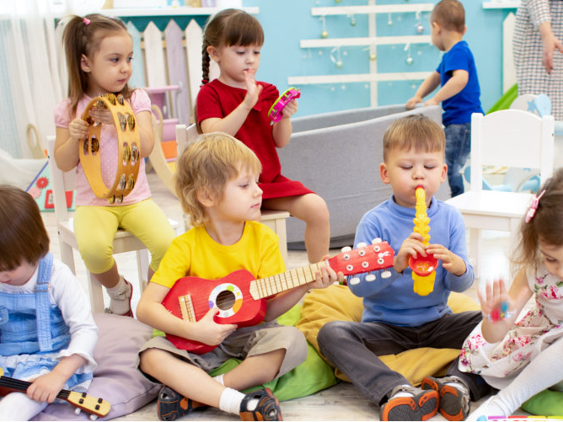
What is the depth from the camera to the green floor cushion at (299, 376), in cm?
156.4
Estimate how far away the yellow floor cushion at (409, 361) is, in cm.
178.5
